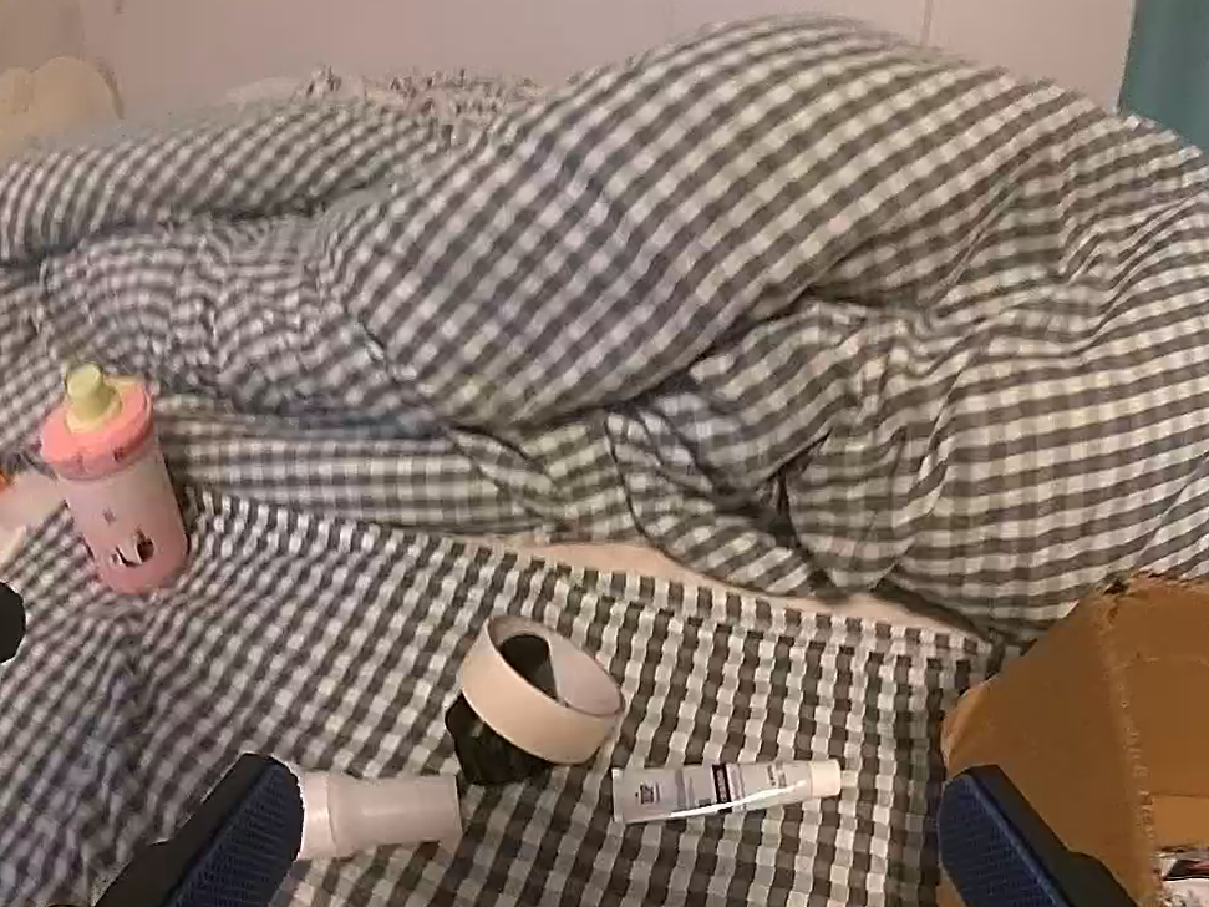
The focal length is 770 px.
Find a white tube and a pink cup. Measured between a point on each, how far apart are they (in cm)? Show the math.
White tube: at (725, 786), depth ≈ 36.9 cm
Pink cup: at (112, 491), depth ≈ 42.3 cm
Difference across the image ≈ 41.5 cm
Depth difference = 42.3 - 36.9 = 5.4 cm
Total distance = √(difference across the image² + depth difference²) = √(41.5² + 5.4²) = 41.8 cm
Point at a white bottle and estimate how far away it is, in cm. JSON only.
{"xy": [376, 807], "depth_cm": 33.0}
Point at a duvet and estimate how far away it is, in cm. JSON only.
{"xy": [624, 267], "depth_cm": 40.0}
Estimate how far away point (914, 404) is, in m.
0.375
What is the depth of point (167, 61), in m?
1.165
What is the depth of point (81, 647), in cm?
42.2
